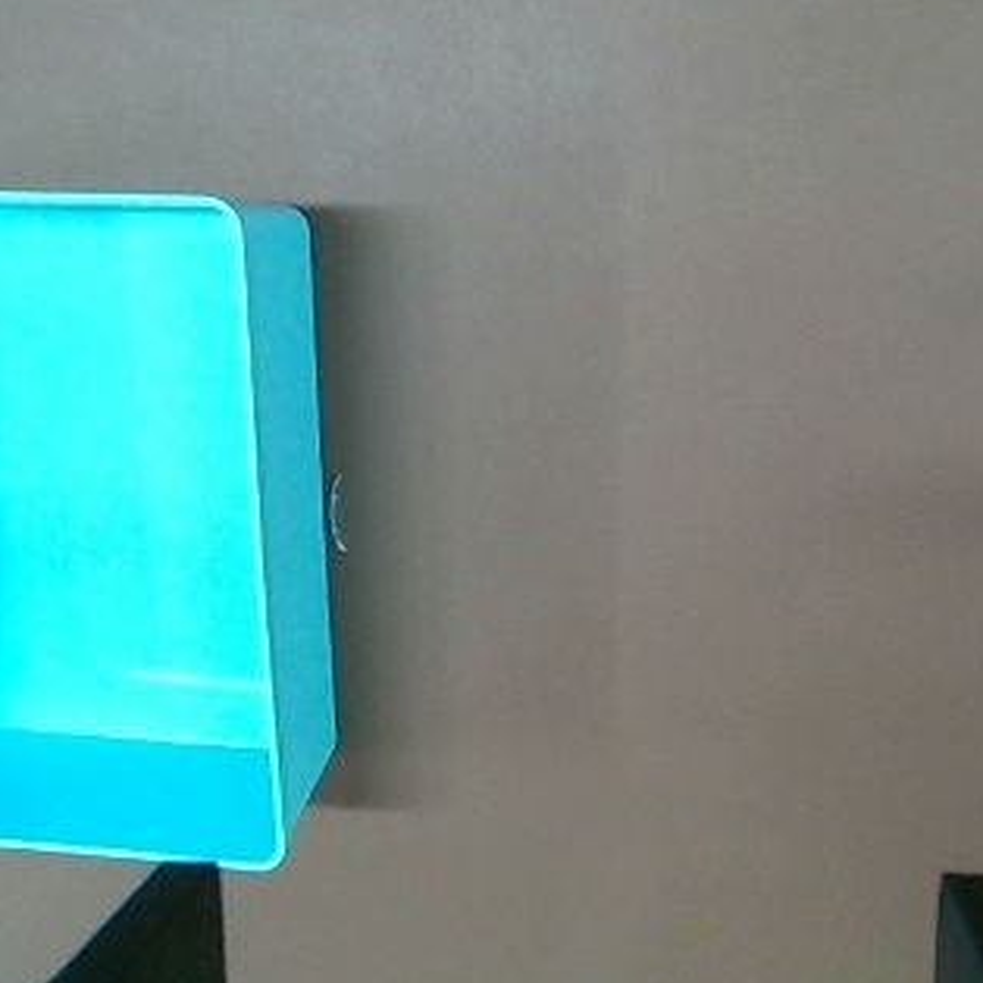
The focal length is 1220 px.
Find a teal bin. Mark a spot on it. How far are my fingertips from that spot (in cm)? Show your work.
Where the fingertips would meet: at (581, 941), depth ≈ 16.4 cm
Teal bin: at (39, 408), depth ≈ 64.4 cm
Forward = object depth - fingertip depth = 64.4 - 16.4 = 48.0 cm
Right of the fingertips ≈ -32.0 cm
Down from the fingertips ≈ -10.2 cm
Total distance = √(forward² + right² + down²) = √(48.0² + (-32.0)² + (-10.2)²) = 58.6 cm
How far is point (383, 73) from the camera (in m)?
0.582
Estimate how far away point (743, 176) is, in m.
0.579
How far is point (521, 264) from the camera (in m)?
0.599
